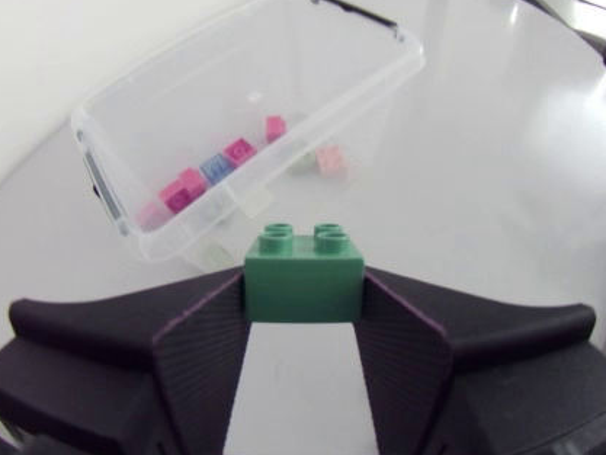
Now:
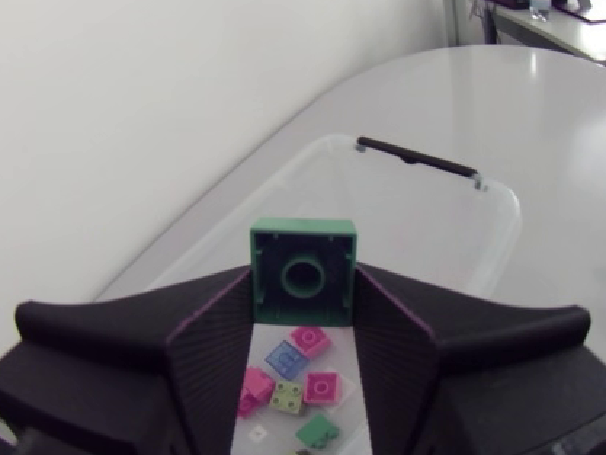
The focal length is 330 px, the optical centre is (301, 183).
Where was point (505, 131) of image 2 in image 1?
[456, 45]
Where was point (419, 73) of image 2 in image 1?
out of view
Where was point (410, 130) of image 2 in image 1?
hidden
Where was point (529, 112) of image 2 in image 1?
[485, 39]
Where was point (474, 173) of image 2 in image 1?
[394, 25]
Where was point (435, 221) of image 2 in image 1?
[360, 64]
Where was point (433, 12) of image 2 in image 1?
out of view
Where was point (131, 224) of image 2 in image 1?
[107, 60]
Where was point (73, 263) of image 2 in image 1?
[48, 90]
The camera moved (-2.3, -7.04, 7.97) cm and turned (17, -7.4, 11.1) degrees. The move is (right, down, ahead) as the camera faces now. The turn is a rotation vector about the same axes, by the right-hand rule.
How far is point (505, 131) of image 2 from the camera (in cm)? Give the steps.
Match in image 1: (456, 45)
Lens distortion: too large to triangulate
Depth by eye ≈ 48.9 cm
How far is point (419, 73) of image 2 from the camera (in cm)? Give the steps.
Match in image 1: out of view, so can't triangulate
Depth by eye ≈ 72.0 cm
